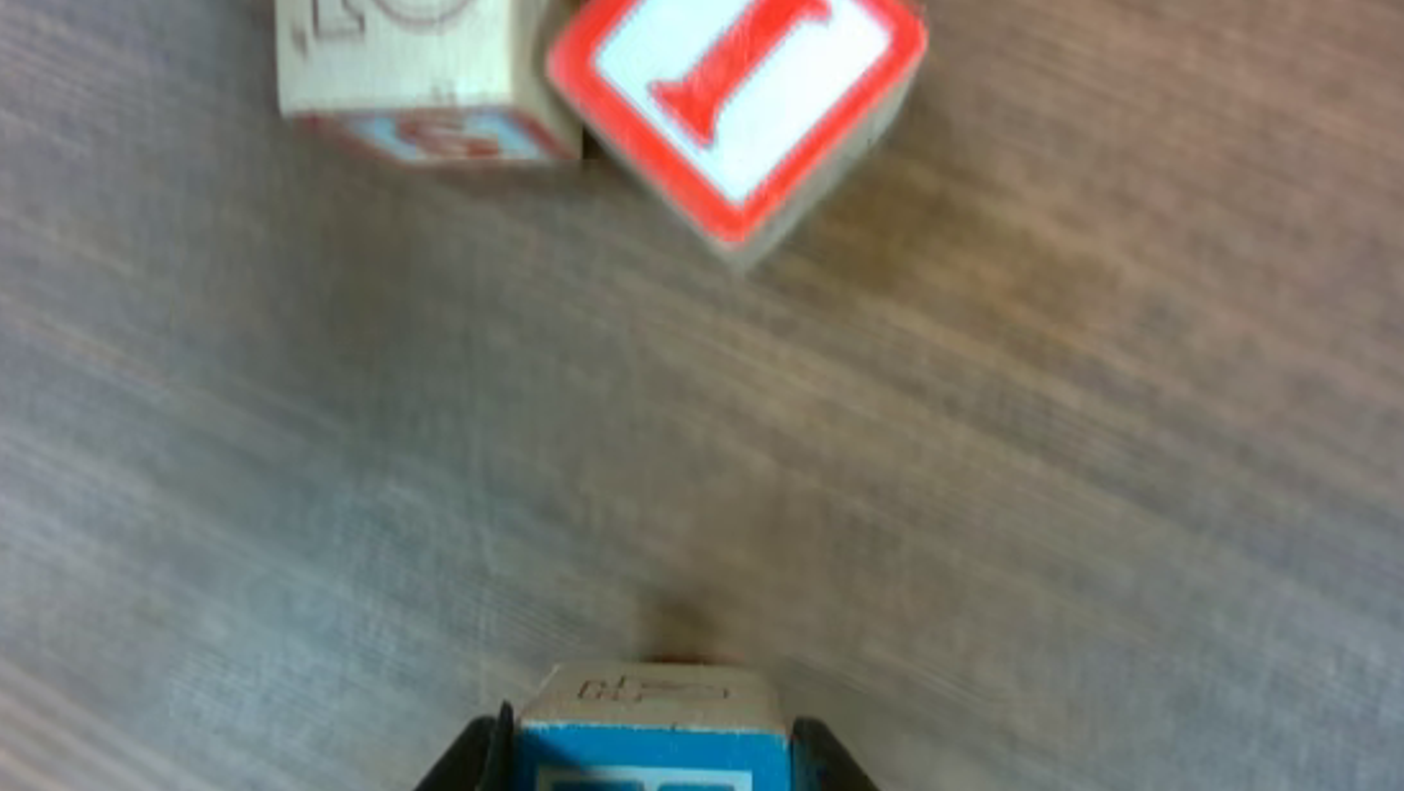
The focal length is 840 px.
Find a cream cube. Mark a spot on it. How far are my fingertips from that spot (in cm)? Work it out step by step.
Where the fingertips would meet: pixel (652, 760), depth ≈ 9.5 cm
Cream cube: pixel (411, 70), depth ≈ 9.2 cm
Ahead = object depth - fingertip depth = 9.2 - 9.5 = -0.3 cm
Right of the fingertips ≈ -2.7 cm
Down from the fingertips ≈ -7.7 cm
Distance = sqrt(ahead^2 + right^2 + down^2) = sqrt((-0.3)^2 + (-2.7)^2 + (-7.7)^2) = 8.2 cm
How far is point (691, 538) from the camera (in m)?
0.12
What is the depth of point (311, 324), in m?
0.13
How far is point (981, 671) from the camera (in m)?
0.12
